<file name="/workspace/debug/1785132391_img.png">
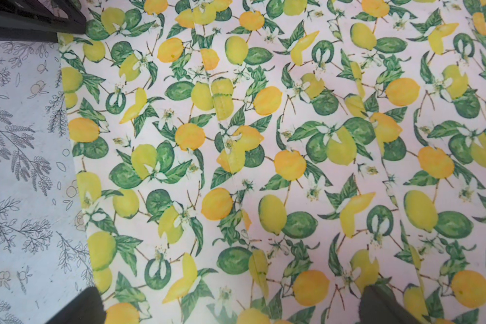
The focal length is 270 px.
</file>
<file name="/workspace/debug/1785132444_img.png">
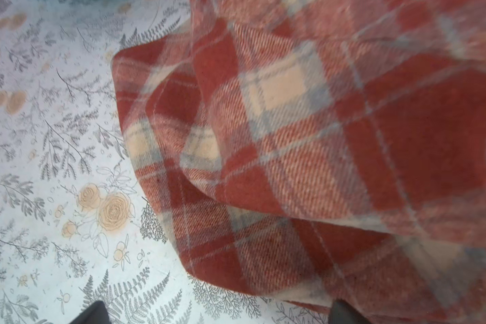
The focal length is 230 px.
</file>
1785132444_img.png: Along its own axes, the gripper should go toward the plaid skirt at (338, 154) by 0.056 m right and 0.051 m up.
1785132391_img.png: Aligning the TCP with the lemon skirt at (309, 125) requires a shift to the right.
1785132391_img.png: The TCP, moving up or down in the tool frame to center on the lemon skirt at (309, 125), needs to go 0.008 m up.
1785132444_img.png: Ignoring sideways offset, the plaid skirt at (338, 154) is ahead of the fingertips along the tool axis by 0.038 m.
